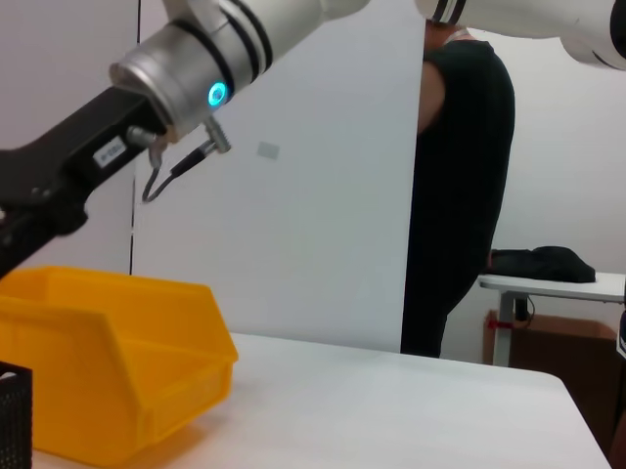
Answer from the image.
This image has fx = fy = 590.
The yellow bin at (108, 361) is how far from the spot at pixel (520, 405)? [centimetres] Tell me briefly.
~44 cm

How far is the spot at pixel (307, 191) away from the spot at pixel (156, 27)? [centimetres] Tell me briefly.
About 32 cm apart.

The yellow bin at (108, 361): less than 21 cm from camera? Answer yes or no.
No

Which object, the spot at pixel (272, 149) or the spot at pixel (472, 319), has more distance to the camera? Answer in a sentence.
The spot at pixel (472, 319) is farther.

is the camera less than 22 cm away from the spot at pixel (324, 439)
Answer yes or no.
No

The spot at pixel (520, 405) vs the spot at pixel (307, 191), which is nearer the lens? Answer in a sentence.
The spot at pixel (520, 405) is nearer the lens.

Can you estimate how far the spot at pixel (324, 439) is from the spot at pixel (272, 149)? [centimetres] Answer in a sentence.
That's roughly 44 cm.

